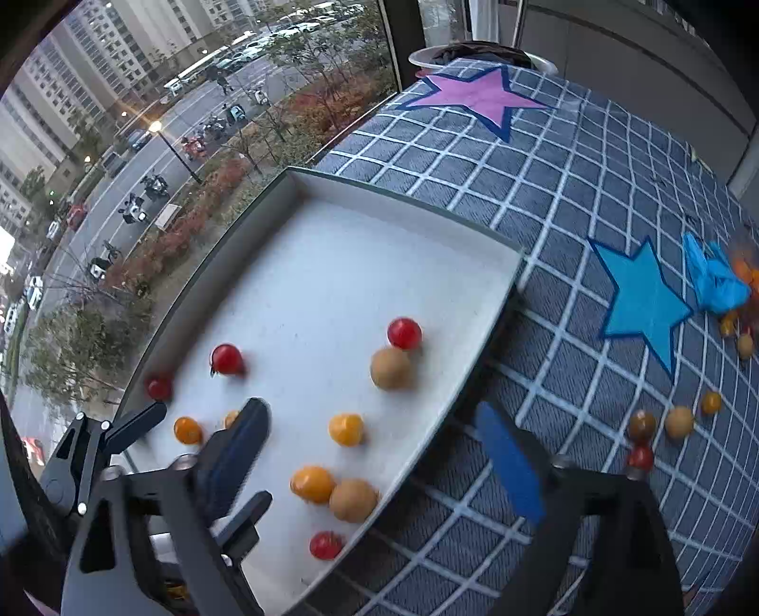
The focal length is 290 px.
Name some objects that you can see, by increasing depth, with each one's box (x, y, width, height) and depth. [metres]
- red cherry tomato: [309, 531, 35, 30]; 0.131 m
- brown round fruit: [329, 479, 50, 45]; 0.135 m
- brown round fruit: [290, 466, 45, 38]; 0.142 m
- brown round fruit: [328, 414, 36, 33]; 0.154 m
- brown round fruit: [370, 346, 43, 44]; 0.160 m
- red cherry tomato: [387, 317, 35, 33]; 0.169 m
- brown round fruit: [174, 417, 29, 28]; 0.171 m
- red cherry tomato: [210, 344, 34, 32]; 0.183 m
- white tray: [119, 168, 401, 448]; 0.209 m

